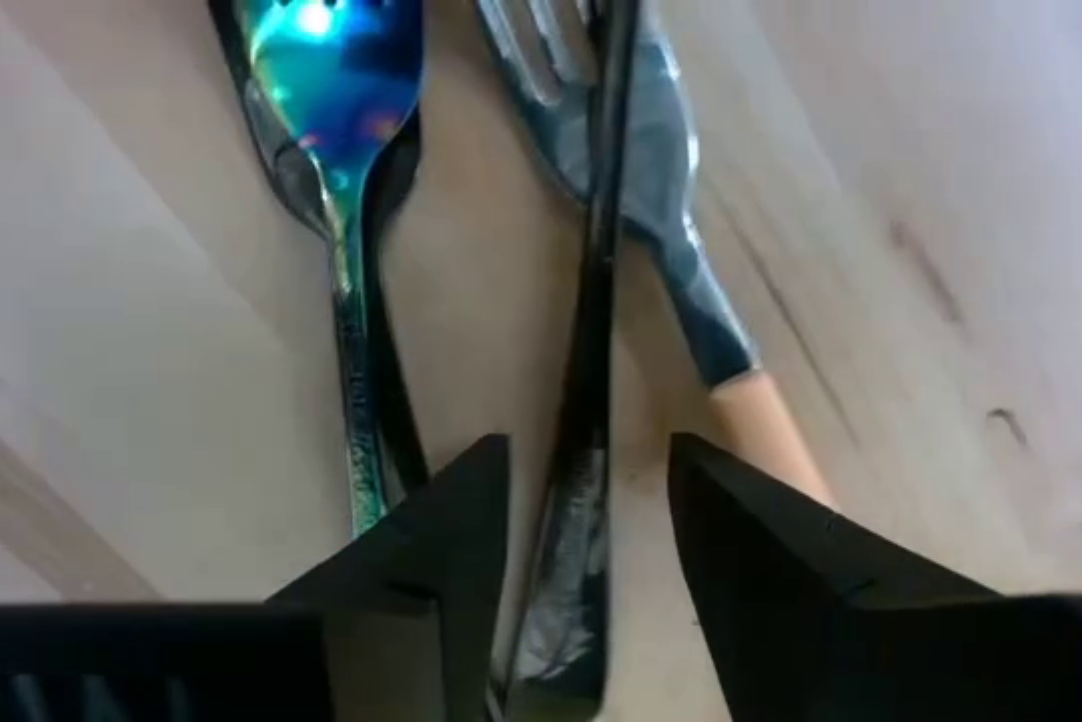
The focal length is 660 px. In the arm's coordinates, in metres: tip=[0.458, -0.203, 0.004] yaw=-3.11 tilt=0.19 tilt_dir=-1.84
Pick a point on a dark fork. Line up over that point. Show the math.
Dark fork: at (592, 301)
Going straight down, the gripper lands at: (606, 470)
Offset right in the picture ~ -0.002 m
Offset up in the picture ~ 0.028 m
Picture right, in the arm's axes = (cos(yaw), sin(yaw)) = (cos(-3.11), sin(-3.11)) = (-1.000, -0.032)
Picture up, in the arm's axes = (-sin(yaw), cos(yaw)) = (0.032, -1.000)
Move = offset right * picture right + offset up * picture up = -0.002 * (-1.000, -0.032) + 0.028 * (0.032, -1.000) = (0.003, -0.028) m
Goal = tip + move = (0.458, -0.203) + (0.003, -0.028) = (0.461, -0.231) m
Distance to move = sqrt(0.003**2 + (-0.028)**2) = 0.028 m
Lined up before the move (within 0.02 m)? 0.028 >= 0.02, so no
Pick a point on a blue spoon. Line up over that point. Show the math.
Blue spoon: at (337, 121)
Going straight down, the gripper lands at: (606, 470)
Offset right in the picture ~ -0.038 m
Offset up in the picture ~ 0.054 m
Picture right, in the arm's axes = (cos(yaw), sin(yaw)) = (cos(-3.11), sin(-3.11)) = (-1.000, -0.032)
Picture up, in the arm's axes = (-sin(yaw), cos(yaw)) = (0.032, -1.000)
Move = offset right * picture right + offset up * picture up = -0.038 * (-1.000, -0.032) + 0.054 * (0.032, -1.000) = (0.040, -0.053) m
Goal = tip + move = (0.458, -0.203) + (0.040, -0.053) = (0.498, -0.256) m
Distance to move = sqrt(0.040**2 + (-0.053)**2) = 0.066 m
Lined up before the move (within 0.02 m)? 0.066 >= 0.02, so no
